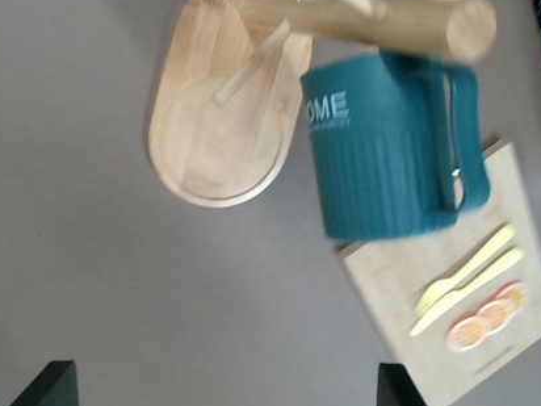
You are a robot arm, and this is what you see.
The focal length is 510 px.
Question: Is the teal mug located right or left of the gripper in the camera view?
A: left
B: right
Answer: B

Question: Is the handle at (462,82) over to the right of my hand?
A: Yes
B: No
Answer: A

Question: Determine whether a 4.2 centimeters forward translation of the gripper moves the fingertips beyond the point level with the handle.
A: No
B: Yes
Answer: A

Question: Gripper should avoid the handle. Up or down in the image?
A: down
B: up
Answer: A

Question: After the gripper moves 19 centimeters in its pointing direction, are the fingertips short of the point level with the teal mug?
A: Yes
B: No
Answer: B

Question: With this view, which vertical direction should the gripper go to line up with the teal mug?
A: down
B: up
Answer: B

